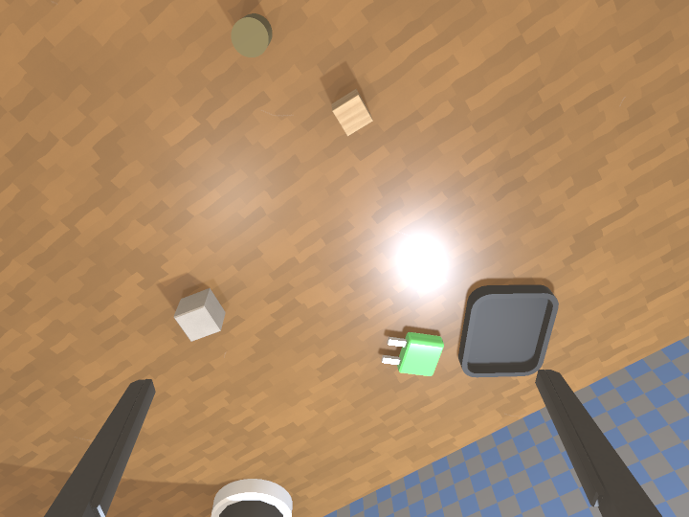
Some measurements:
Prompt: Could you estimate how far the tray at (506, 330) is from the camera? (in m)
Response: 0.47 m or so.

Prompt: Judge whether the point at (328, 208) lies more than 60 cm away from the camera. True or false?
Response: false

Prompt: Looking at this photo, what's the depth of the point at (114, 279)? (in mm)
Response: Close to 423 mm.

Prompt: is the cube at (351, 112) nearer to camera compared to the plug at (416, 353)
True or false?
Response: true

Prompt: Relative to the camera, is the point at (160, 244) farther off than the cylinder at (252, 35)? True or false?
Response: true

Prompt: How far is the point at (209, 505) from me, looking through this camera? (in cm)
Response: About 58 cm from the camera.

